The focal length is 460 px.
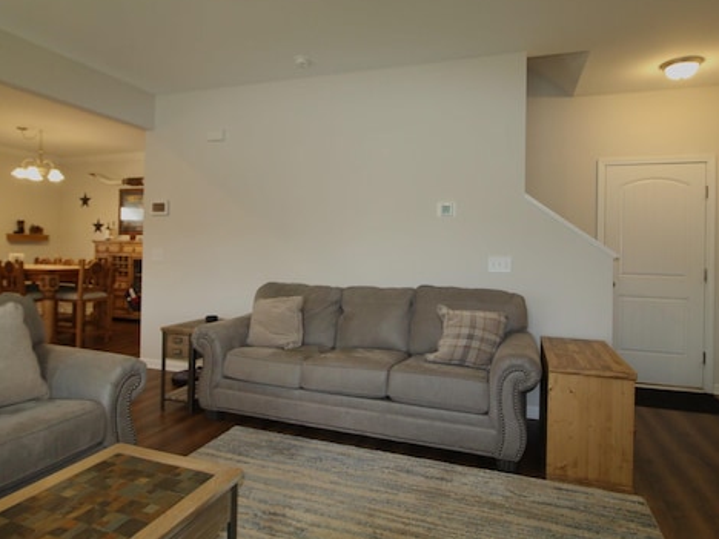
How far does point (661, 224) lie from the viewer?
4.24 m

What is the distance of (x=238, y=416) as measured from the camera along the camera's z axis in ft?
10.8

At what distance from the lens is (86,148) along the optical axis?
6881 millimetres

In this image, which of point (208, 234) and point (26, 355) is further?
point (208, 234)

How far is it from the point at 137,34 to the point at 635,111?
4248mm

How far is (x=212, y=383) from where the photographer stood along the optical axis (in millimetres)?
3173

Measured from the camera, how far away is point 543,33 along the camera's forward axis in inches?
123

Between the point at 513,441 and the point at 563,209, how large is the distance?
2666 millimetres

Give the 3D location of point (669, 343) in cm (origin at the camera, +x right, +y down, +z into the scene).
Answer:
(279, 66, 427)

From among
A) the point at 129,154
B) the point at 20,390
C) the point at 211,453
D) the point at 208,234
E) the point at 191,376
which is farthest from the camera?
the point at 129,154

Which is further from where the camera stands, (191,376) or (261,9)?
(191,376)

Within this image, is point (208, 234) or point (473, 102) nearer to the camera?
point (473, 102)

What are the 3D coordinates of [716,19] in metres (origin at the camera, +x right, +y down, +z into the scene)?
(2.25, -1.59, 2.93)

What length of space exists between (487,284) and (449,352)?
2.94ft

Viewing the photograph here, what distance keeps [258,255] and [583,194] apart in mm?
3096

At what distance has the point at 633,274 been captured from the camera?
14.2 feet

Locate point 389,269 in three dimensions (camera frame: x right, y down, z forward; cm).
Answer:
(24, 0, 378)

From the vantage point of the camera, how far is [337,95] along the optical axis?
387 cm

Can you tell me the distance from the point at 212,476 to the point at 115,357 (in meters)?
1.09

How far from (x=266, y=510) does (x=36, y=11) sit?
3.30 meters

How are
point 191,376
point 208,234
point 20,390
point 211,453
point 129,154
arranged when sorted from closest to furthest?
1. point 20,390
2. point 211,453
3. point 191,376
4. point 208,234
5. point 129,154

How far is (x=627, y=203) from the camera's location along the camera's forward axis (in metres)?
4.29

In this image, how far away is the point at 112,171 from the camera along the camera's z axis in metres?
7.54
